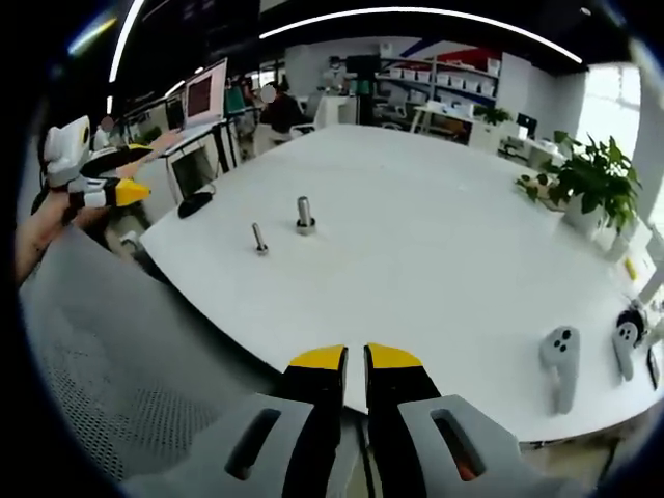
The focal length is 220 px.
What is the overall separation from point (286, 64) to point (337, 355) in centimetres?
653.5

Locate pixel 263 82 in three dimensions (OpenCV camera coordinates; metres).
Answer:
(-2.302, -4.404, 4.261)

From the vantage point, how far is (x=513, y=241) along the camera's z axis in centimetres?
38.0

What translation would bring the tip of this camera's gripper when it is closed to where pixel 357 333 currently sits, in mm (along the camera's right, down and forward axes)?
(-2, 49, 124)

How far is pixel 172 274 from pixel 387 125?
201.89 inches

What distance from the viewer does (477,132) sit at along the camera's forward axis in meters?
2.220

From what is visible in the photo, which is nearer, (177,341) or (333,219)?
(177,341)

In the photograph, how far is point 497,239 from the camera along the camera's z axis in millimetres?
384

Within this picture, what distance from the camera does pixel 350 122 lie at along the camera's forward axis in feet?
12.309

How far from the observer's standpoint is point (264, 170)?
2.084 feet

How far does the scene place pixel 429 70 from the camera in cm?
370.3

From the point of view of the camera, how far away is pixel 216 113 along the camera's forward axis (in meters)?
0.569

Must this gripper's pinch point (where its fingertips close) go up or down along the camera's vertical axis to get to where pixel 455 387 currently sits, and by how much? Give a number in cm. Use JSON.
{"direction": "down", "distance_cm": 10.5}

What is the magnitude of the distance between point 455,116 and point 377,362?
3299mm

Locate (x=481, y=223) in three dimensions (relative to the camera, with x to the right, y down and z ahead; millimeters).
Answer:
(295, -54, 423)

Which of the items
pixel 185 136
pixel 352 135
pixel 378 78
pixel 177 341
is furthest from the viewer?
pixel 378 78

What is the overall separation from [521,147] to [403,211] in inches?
178.24

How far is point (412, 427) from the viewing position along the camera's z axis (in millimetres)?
45

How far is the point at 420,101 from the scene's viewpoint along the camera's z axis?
436.0 centimetres

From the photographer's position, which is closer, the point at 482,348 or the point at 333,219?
the point at 482,348

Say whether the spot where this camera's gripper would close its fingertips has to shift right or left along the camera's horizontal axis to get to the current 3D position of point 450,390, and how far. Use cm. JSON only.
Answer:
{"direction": "right", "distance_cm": 10.3}

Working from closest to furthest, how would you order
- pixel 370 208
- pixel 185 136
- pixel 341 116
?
pixel 370 208, pixel 185 136, pixel 341 116

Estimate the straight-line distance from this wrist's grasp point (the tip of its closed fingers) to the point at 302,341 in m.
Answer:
0.145

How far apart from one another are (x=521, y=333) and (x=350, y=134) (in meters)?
1.037

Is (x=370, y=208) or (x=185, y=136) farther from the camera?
(x=185, y=136)

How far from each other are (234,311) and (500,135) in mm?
3217

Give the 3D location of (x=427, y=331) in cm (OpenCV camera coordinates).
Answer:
(9.9, 10.6, 25.0)
